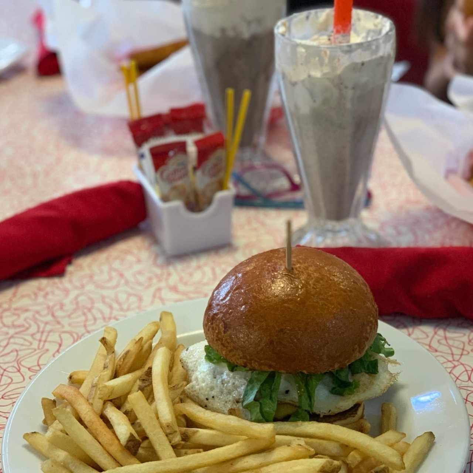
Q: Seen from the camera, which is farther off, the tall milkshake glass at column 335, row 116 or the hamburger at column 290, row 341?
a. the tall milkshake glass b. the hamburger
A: a
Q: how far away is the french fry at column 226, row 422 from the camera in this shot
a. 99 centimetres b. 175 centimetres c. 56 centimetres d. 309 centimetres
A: c
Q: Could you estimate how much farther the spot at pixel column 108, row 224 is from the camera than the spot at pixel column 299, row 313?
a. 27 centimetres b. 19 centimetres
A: a
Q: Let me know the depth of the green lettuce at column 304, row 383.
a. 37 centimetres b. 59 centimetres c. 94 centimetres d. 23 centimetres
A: b
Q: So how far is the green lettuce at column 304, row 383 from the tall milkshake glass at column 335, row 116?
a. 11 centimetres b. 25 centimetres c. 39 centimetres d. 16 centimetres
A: b
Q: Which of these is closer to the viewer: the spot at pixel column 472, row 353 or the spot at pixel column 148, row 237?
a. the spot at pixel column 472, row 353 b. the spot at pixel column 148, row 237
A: a
